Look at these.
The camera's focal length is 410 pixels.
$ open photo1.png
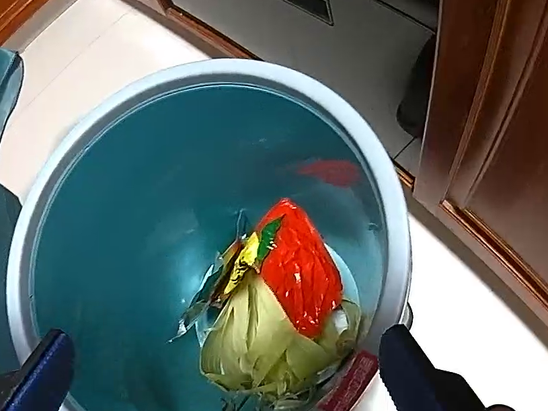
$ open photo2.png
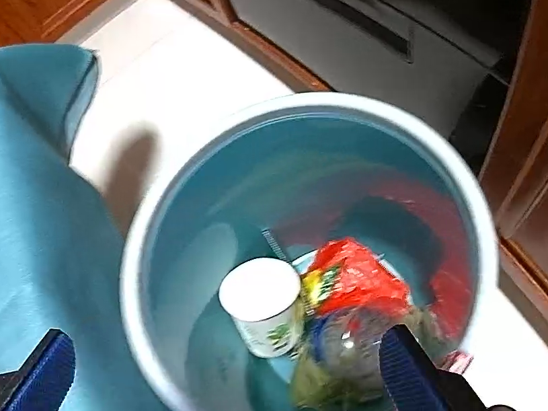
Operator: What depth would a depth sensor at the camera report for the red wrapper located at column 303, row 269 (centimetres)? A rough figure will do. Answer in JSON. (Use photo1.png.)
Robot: {"answer_cm": 31}
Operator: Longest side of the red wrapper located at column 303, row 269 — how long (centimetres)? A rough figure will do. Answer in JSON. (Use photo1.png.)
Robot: {"answer_cm": 10}
